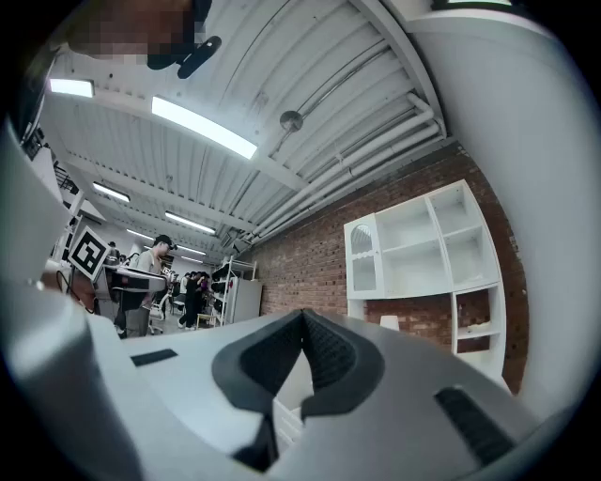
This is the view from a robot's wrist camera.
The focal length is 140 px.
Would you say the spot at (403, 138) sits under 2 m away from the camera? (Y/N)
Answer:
Y
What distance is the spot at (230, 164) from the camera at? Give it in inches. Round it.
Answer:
Close to 73 in.
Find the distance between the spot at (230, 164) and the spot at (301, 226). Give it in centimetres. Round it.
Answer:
Just about 152 cm.
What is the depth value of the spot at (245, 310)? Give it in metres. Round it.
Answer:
I'd estimate 2.38 m.
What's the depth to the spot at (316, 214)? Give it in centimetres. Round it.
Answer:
The depth is 218 cm.
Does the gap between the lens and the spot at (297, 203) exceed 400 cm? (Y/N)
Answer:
N
